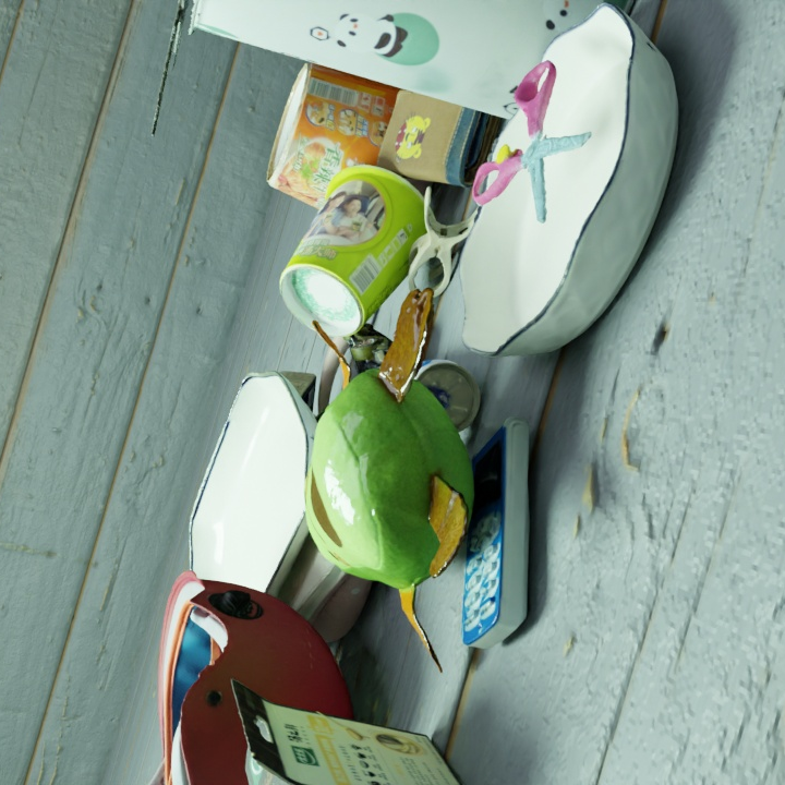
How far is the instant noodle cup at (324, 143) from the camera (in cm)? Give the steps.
Opposite edges: (348, 74), (308, 205)
Real span across the view ≈ 13.0 cm
Span in the image = √((348 - 308)² + (205 - 74)²) = 137 px
Focal length ≈ 1000 px
Depth = focal length · real span / span in the image = 1000 · 13.0 / 137 = 94.9 cm
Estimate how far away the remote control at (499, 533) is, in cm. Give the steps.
Opposite edges: (501, 426), (495, 645)
Real span across the view ≈ 12.1 cm
Span in the image = √((501 - 495)² + (645 - 426)²) = 219 px
Depth = focal length · real span / span in the image = 1000 · 12.1 / 219 = 55.3 cm
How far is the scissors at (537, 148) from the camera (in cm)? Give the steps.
Opposite edges: (548, 60), (480, 206)
Real span across the view ≈ 8.9 cm
Span in the image = √((548 - 480)² + (206 - 60)²) = 161 px
Depth = focal length · real span / span in the image = 1000 · 8.9 / 161 = 55.3 cm
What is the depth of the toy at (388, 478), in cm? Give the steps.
Opposite edges: (414, 289), (438, 666)
Real span across the view ≈ 22.3 cm
Span in the image = √((438 - 414)² + (666 - 289)²) = 378 px
Depth = focal length · real span / span in the image = 1000 · 22.3 / 378 = 59.0 cm
